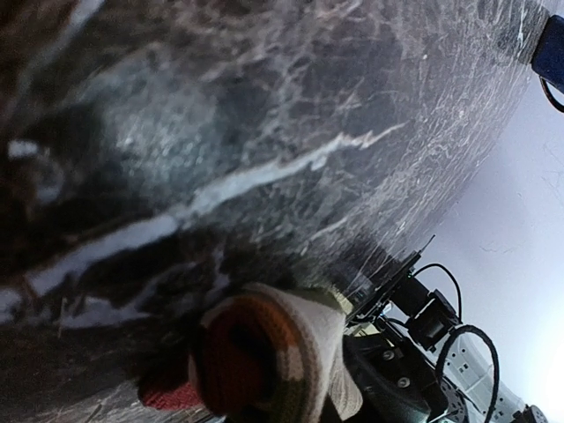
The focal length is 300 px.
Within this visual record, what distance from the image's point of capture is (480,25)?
0.07 metres

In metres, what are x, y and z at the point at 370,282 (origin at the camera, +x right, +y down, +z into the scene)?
(0.091, 0.066, 0.273)

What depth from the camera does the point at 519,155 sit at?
1.606 feet

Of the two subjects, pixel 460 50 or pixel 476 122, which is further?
pixel 476 122

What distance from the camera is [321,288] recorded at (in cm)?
14.1

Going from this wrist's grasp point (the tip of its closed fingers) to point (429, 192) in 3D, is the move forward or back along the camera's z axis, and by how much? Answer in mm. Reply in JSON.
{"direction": "forward", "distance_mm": 94}

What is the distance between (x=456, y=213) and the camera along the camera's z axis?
0.62 metres

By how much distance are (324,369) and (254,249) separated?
31mm

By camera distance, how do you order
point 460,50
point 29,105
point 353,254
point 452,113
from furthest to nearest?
1. point 353,254
2. point 452,113
3. point 460,50
4. point 29,105

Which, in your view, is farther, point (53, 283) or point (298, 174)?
point (298, 174)

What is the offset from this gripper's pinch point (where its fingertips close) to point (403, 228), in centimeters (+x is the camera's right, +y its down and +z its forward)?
(8.9, -4.3, 10.9)

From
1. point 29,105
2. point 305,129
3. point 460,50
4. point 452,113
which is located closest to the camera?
point 29,105

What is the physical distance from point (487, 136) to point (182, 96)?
352 millimetres

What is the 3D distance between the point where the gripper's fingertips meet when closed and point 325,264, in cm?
4.6

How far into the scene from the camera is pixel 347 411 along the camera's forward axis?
8.9 cm

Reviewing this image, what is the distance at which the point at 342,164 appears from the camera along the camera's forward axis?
0.227 feet

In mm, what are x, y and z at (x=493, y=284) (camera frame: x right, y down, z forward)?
(523, 170, 575)

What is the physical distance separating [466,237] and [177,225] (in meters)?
0.73

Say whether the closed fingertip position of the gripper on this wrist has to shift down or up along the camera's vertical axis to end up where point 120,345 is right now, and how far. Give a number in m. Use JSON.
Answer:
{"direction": "up", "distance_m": 0.025}

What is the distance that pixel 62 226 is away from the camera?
3.0 centimetres

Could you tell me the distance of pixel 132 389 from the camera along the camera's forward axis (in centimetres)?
7.6

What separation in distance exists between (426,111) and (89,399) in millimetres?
133

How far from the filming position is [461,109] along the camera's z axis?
0.12 m

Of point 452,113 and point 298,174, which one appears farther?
point 452,113

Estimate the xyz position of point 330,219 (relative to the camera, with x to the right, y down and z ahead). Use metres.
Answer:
(0.016, 0.002, 0.087)

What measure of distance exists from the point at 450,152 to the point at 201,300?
0.16 meters

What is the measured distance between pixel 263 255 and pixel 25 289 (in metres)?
0.05
